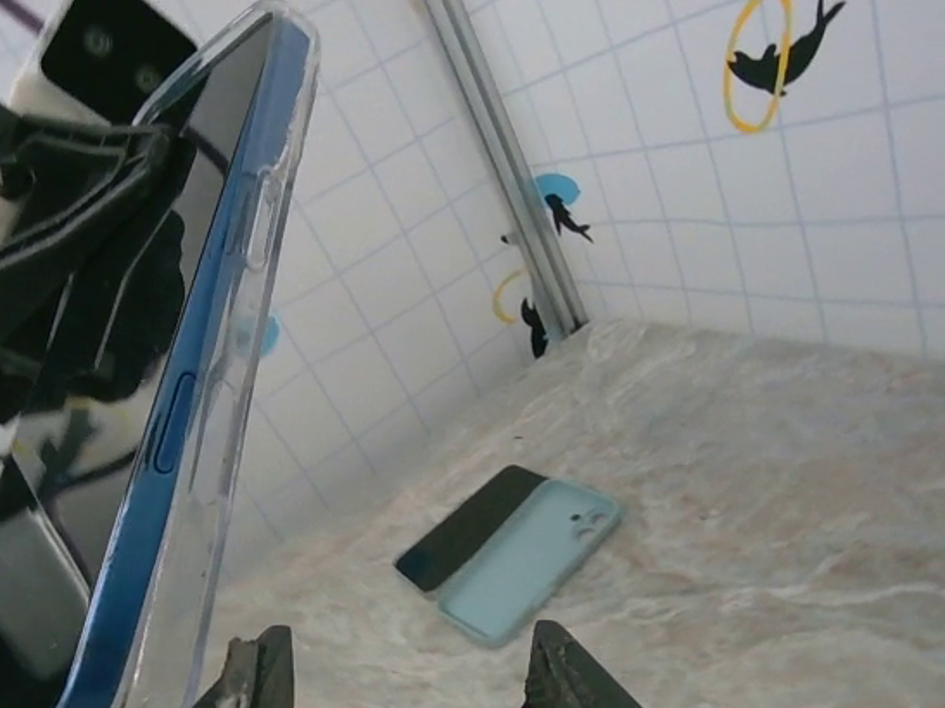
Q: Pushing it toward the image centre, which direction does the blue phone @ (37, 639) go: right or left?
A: right
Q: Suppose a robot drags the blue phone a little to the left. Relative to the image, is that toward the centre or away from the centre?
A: away from the centre
